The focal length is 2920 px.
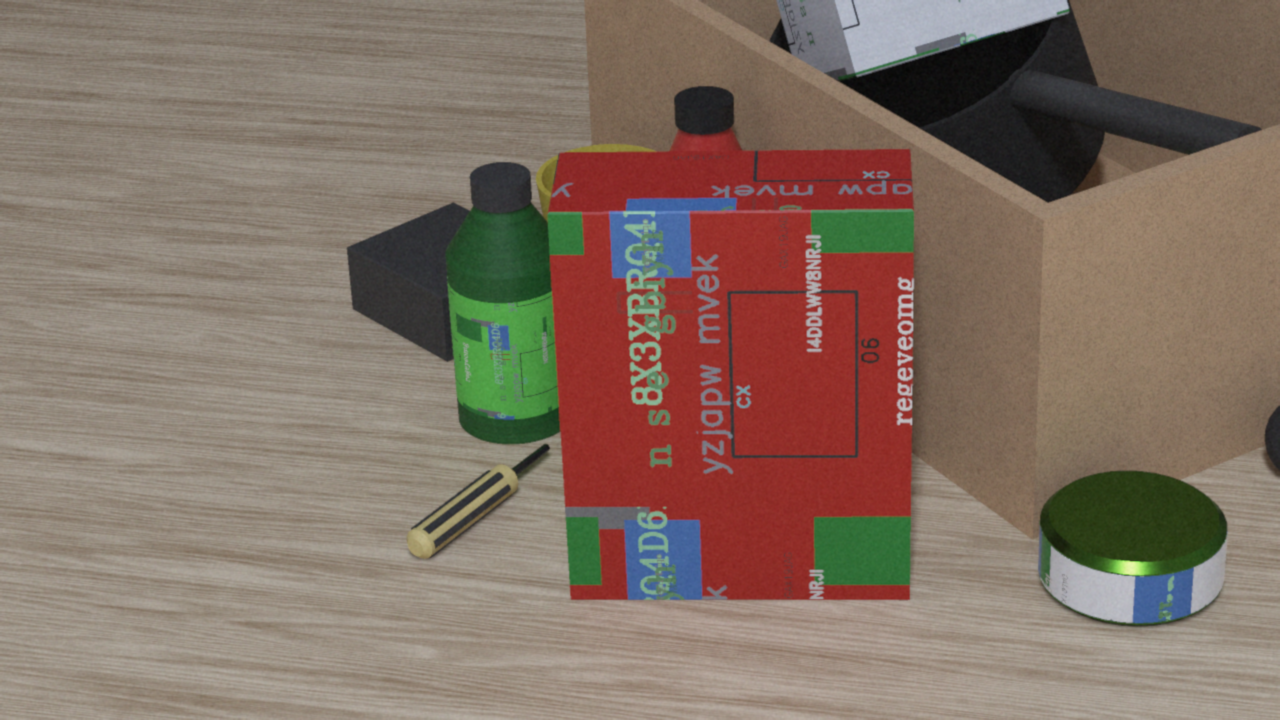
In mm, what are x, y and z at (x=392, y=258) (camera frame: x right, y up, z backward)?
(-133, 55, -1570)

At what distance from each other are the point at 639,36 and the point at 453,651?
1.319ft

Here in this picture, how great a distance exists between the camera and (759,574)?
4.396 ft

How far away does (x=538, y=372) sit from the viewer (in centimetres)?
145.8

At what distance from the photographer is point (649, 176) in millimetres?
1279

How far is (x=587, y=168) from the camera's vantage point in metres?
1.29

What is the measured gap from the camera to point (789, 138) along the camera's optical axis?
146.6cm

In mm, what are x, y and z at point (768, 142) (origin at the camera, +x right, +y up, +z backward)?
(65, 111, -1485)

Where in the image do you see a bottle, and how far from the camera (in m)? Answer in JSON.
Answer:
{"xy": [503, 312], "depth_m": 1.437}

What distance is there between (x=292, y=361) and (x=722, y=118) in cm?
27.7

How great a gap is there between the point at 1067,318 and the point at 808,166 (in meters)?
0.15

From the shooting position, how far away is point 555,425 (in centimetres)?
148.0

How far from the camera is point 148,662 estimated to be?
132.4 centimetres

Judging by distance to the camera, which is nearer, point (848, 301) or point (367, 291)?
point (848, 301)

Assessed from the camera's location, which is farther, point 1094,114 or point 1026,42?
point 1026,42

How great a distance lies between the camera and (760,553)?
1334 millimetres

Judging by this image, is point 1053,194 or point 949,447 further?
point 1053,194

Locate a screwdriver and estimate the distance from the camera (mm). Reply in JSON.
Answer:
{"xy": [467, 507], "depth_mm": 1400}

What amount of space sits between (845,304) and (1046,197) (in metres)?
0.34
